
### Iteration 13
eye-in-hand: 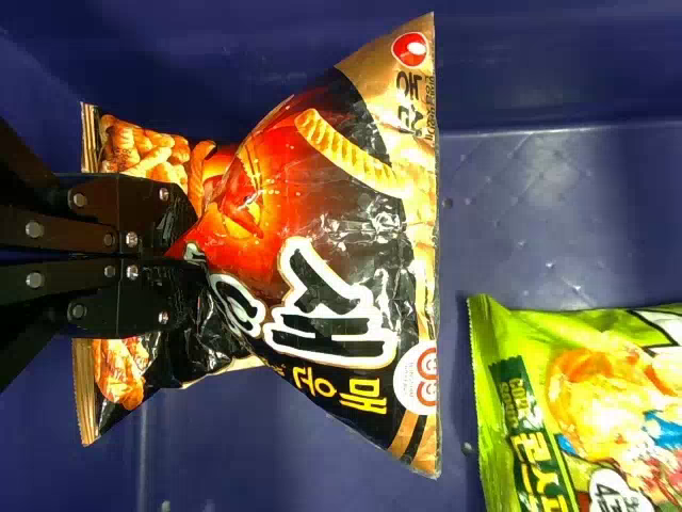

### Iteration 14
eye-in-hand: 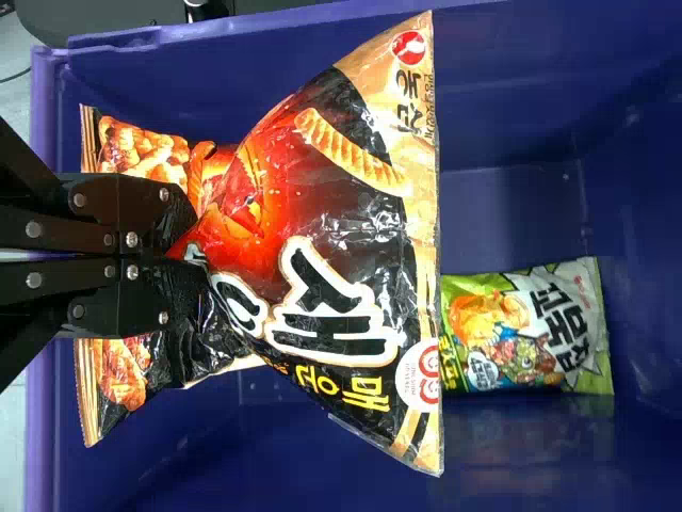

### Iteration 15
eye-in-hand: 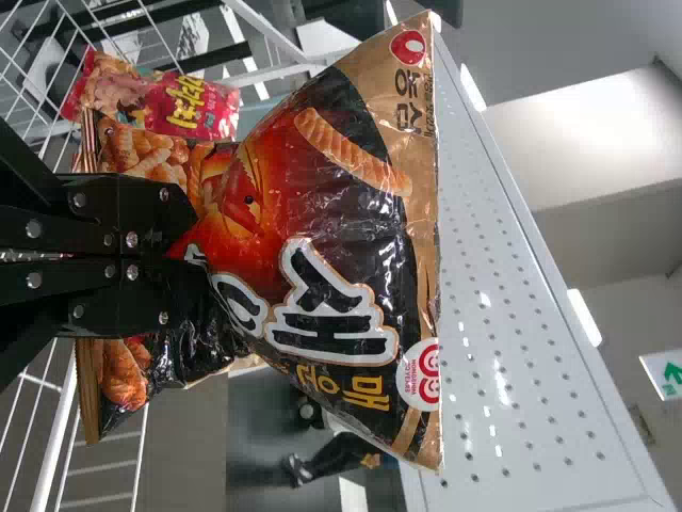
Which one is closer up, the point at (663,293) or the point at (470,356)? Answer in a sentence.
Between the point at (470,356) and the point at (663,293), the nearer to the camera turns out to be the point at (470,356).
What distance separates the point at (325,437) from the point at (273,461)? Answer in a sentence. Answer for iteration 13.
The real-world distance between the point at (325,437) and the point at (273,461) is approximately 0.033 m.
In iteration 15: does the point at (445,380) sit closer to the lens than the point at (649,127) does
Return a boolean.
True
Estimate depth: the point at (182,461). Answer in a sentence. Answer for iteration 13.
The range from the camera to the point at (182,461) is 0.245 m.
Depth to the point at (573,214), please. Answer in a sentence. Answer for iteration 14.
The camera is separated from the point at (573,214) by 0.290 m.
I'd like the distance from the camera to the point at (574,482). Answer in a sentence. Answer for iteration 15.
Along the camera's viewing axis, the point at (574,482) is 0.320 m out.
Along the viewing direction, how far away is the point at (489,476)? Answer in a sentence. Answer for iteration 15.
The point at (489,476) is at a depth of 0.333 m.
